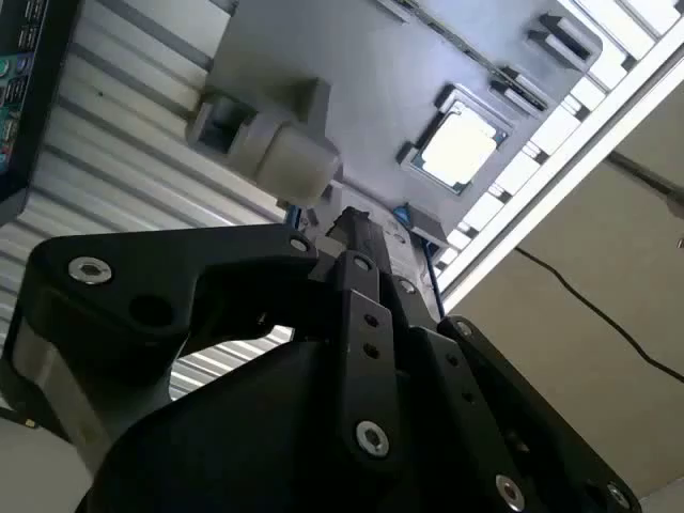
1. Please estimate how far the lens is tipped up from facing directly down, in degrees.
33
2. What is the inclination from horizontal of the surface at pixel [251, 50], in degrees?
1
